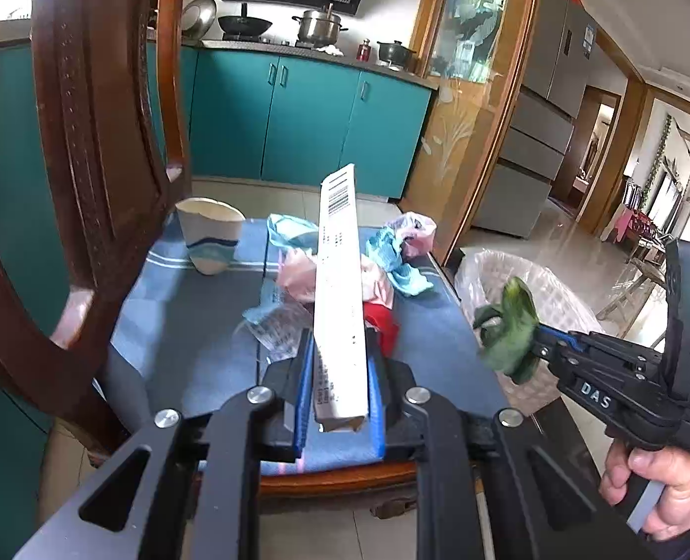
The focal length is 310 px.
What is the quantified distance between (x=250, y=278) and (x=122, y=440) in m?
0.256

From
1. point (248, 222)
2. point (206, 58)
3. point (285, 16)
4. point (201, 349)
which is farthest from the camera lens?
point (285, 16)

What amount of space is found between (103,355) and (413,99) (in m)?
1.775

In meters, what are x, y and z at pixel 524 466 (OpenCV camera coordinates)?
(0.039, 0.042, 0.049)

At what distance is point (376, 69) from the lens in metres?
1.321

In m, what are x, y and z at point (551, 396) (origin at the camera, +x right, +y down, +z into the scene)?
(0.278, 0.161, 0.320)

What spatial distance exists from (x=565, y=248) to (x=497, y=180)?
1.274 meters

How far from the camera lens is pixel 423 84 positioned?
140.8 cm

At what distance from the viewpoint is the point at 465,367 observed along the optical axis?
0.331 m

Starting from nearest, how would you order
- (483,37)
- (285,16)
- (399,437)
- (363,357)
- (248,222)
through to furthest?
(399,437) → (363,357) → (248,222) → (483,37) → (285,16)

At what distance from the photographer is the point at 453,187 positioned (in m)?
1.339

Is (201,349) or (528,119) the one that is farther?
(528,119)

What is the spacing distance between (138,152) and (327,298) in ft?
0.940

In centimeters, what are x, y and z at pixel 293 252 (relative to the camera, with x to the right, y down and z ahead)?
(-6.5, -3.5, 38.0)

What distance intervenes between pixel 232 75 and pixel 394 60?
105.6 centimetres

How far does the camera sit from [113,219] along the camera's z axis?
0.209 metres

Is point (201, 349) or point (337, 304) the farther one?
point (201, 349)

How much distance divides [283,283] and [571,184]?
5.319 metres

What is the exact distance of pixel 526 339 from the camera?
18.3cm

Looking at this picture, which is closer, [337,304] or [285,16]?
[337,304]

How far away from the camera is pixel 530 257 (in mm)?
1861

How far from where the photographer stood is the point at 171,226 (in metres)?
0.399

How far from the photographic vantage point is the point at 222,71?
3.899ft
